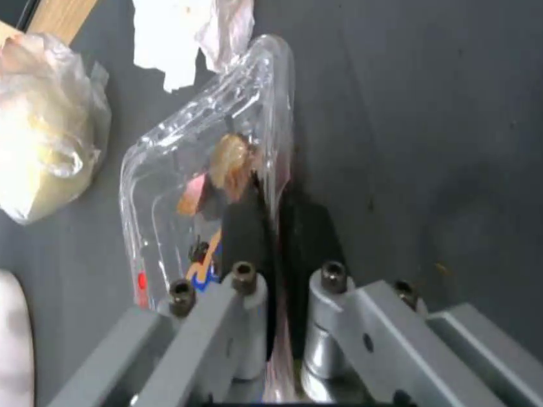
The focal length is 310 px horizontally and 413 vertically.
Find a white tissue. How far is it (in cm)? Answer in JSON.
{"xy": [192, 9], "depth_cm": 14.4}
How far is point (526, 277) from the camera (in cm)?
9.3
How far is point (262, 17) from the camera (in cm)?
16.0
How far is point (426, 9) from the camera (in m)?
0.116
